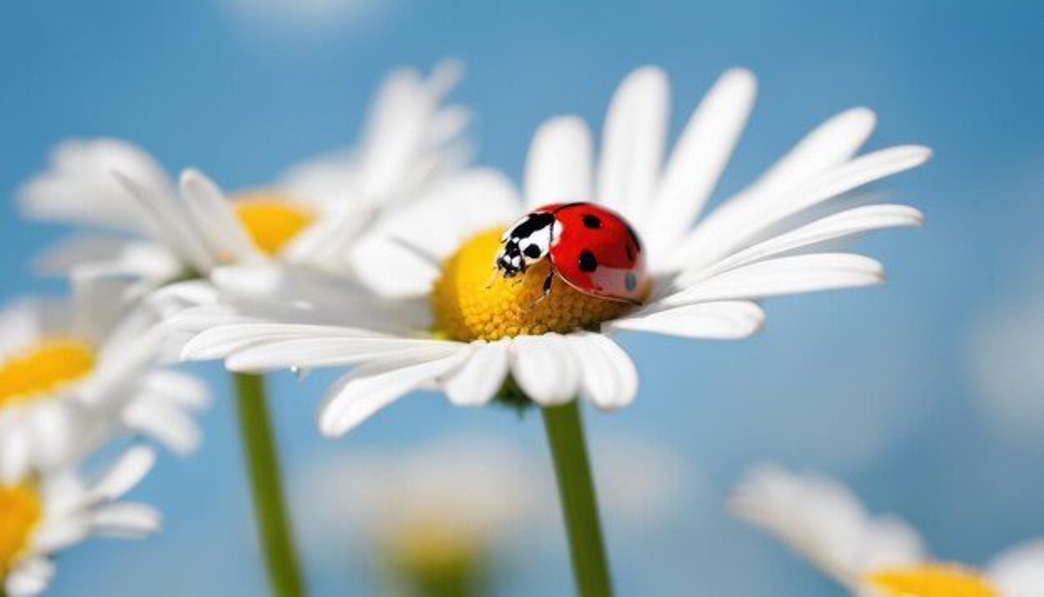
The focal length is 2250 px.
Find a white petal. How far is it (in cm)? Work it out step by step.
Position in the image: (793, 202)
Opposite edges: (679, 252), (926, 149)
Apparent size = sqrt((926 - 679)^2 + (252 - 149)^2) = 268 px
Actual size ≈ 1.3 cm
Distance = focal length * actual size / apparent size = 2250 * 1.3 / 268 = 10.9 cm
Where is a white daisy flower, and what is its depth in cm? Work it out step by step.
Position in the image: (566, 321)
Opposite edges: (185, 354), (926, 154)
Apparent size = sqrt((926 - 185)^2 + (354 - 154)^2) = 768 px
Actual size ≈ 3.8 cm
Distance = focal length * actual size / apparent size = 2250 * 3.8 / 768 = 11.1 cm
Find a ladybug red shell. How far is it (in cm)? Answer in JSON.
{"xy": [579, 250], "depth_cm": 10.7}
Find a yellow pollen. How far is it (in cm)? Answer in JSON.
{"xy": [507, 297], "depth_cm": 11.0}
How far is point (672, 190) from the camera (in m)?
0.126
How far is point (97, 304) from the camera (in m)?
0.138
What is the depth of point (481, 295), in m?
0.111
